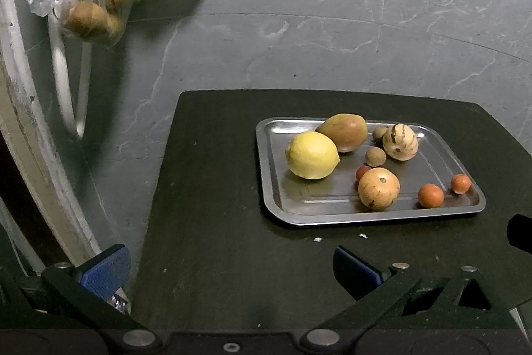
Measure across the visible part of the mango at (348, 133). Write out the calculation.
Real size ≈ 5.5 cm
Endpoints: (331, 116), (361, 145)
Apparent size = sqrt((361 - 331)^2 + (145 - 116)^2) = 42 px
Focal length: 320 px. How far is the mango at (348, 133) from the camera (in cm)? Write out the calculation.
Distance from the camera = focal length * real size / apparent size = 320 * 5.5 / 42 = 41.9 cm
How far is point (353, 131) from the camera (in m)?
0.390
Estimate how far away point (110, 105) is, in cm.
58.2
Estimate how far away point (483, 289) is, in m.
0.066
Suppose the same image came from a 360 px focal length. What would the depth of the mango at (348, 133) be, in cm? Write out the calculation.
Distance from the camera = focal length * real size / apparent size = 360 * 5.5 / 42 = 47.1 cm
